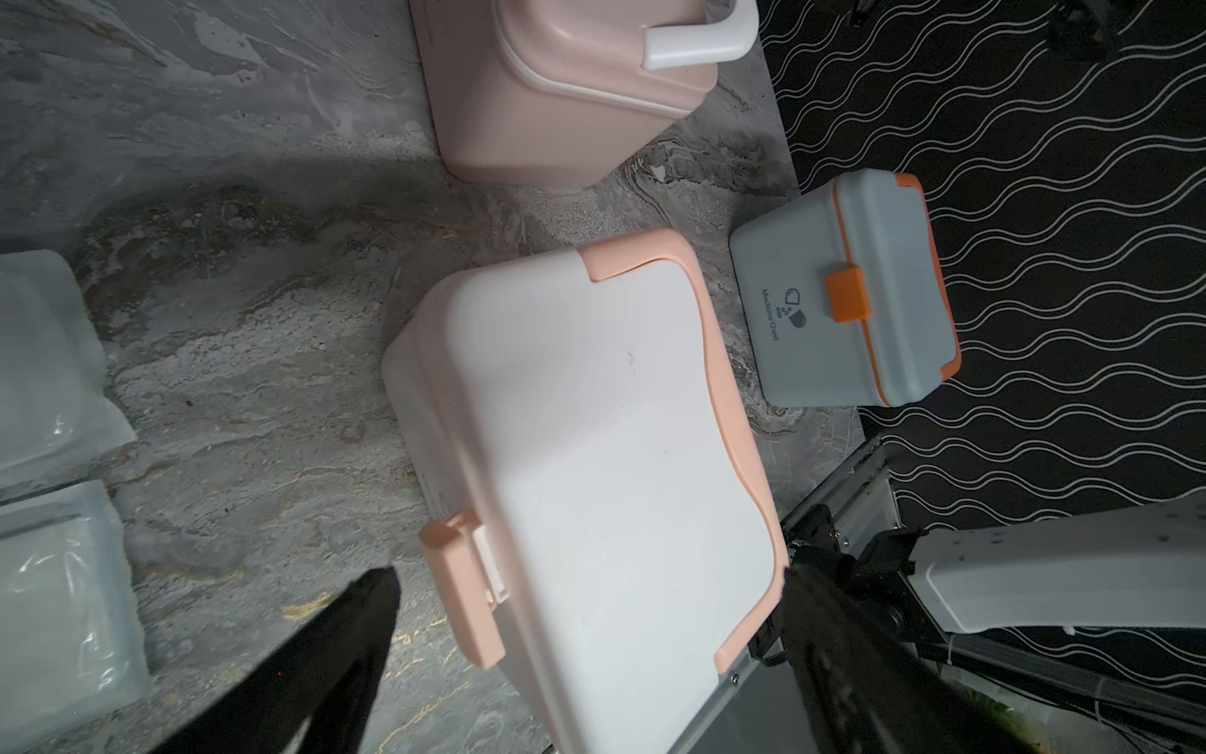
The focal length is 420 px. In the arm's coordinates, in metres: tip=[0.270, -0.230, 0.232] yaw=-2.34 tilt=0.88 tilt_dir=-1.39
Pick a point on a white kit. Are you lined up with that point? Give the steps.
White kit: pixel (588, 425)
Spot straight below the gripper: (468, 538)
Offset right in the picture ≈ 0.042 m
Offset up in the picture ≈ 0.041 m
Picture right, in the arm's axes = (cos(yaw), sin(yaw)) = (cos(-2.34), sin(-2.34)) = (-0.696, -0.718)
Picture up, in the arm's axes = (-sin(yaw), cos(yaw)) = (0.718, -0.696)
Move = offset right × picture right + offset up × picture up = 0.042 × (-0.696, -0.718) + 0.041 × (0.718, -0.696) = (0.000, -0.059) m
Goal = tip + move = (0.270, -0.230) + (0.000, -0.059) = (0.270, -0.289) m
Distance to move = √(0.000² + (-0.059)²) = 0.059 m
Lined up (within 0.02 m)? 0.059 ≥ 0.02, so no
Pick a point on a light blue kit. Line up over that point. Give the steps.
Light blue kit: pixel (842, 294)
Spot straight below the gripper: (468, 538)
Offset right in the picture ≈ 0.354 m
Offset up in the picture ≈ 0.170 m
Picture right, in the arm's axes = (cos(yaw), sin(yaw)) = (cos(-2.34), sin(-2.34)) = (-0.696, -0.718)
Picture up, in the arm's axes = (-sin(yaw), cos(yaw)) = (0.718, -0.696)
Move = offset right × picture right + offset up × picture up = 0.354 × (-0.696, -0.718) + 0.170 × (0.718, -0.696) = (-0.124, -0.372) m
Goal = tip + move = (0.270, -0.230) + (-0.124, -0.372) = (0.146, -0.602) m
Distance to move = √((-0.124)² + (-0.372)²) = 0.392 m
Lined up already (within 0.02 m)? 0.392 ≥ 0.02, so no
